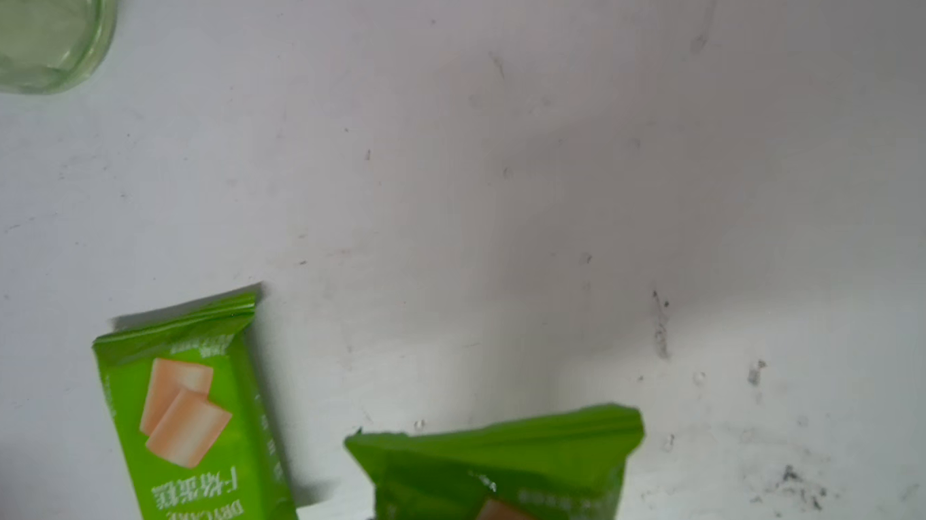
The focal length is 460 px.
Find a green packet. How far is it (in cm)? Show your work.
Pixel: (185, 402)
Edge pixels: (126, 460), (269, 430)
Span in pixels = sqrt((269 - 126)**2 + (460 - 430)**2) = 146 px
Real span ~ 4.5 cm
Distance = focal length * real span / span in pixels = 460 * 4.5 / 146 = 14.2 cm
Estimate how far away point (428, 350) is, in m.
0.146
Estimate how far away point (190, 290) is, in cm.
15.1
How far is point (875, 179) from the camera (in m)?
0.140
